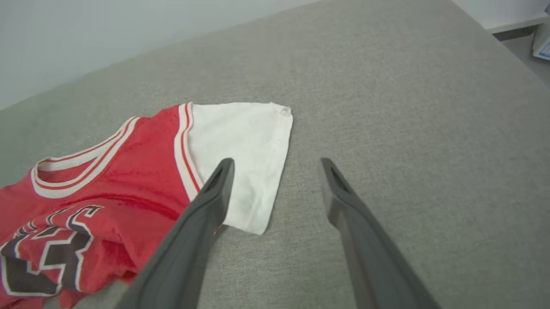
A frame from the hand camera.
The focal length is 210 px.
### Range to point (x=340, y=298) in centimetres? Tell me briefly.
It's 15.4 cm away.

### From this vantage point, how far off is point (x=233, y=40) in centimetres? Tell me briefly.
Roughly 33.0 cm.

### Seen from the camera, which is farther off, point (x=319, y=74) or point (x=303, y=192)? Tell me briefly.
Point (x=319, y=74), it's more distant.

### Checking: how far is point (x=241, y=244) from my camera right now in centimetres? Tell me briefly.
I'd say 18.1 cm.

### Checking: how far is point (x=349, y=237) from my camera right now in centimetres? Tell me briefly.
Somewhere near 7.2 cm.

### What's the length of the vector from point (x=319, y=74) to point (x=241, y=244) in centimetres? Tell me briefly.
I get 20.5 cm.

### What's the range from the camera to point (x=355, y=91) in centimetres? Tell me briefly.
The depth is 22.8 cm.

